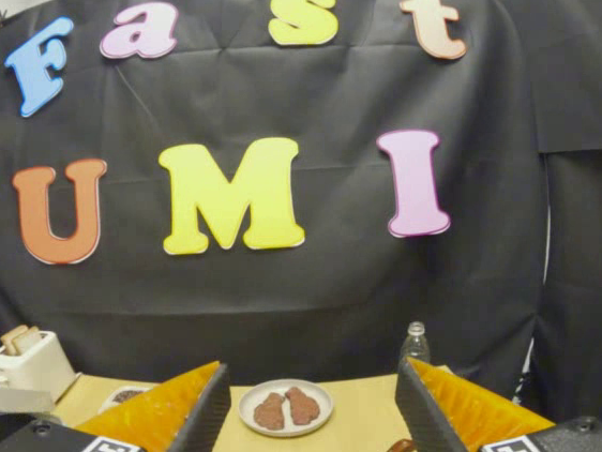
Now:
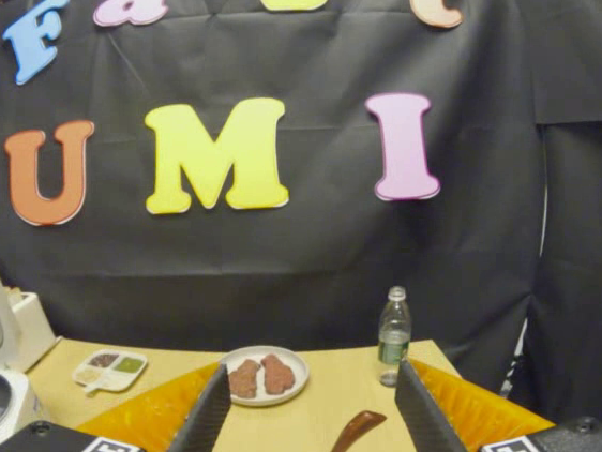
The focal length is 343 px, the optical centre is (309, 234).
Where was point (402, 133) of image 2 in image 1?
[413, 170]
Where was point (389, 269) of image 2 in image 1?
[403, 301]
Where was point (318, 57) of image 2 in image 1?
[329, 93]
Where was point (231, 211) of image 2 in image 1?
[249, 251]
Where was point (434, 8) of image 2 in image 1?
[439, 39]
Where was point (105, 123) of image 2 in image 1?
[118, 162]
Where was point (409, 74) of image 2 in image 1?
[417, 108]
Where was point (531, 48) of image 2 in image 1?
[532, 76]
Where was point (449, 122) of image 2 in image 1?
[456, 156]
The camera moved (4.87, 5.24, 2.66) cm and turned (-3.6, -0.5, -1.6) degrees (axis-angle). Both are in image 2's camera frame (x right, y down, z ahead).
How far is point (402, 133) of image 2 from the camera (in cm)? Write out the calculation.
Match in image 1: (413, 170)
Lens distortion: too large to triangulate
Depth by eye ~ 80.7 cm
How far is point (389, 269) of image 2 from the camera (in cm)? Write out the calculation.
Match in image 1: (403, 301)
Lens distortion: too large to triangulate
Depth by eye ~ 85.2 cm
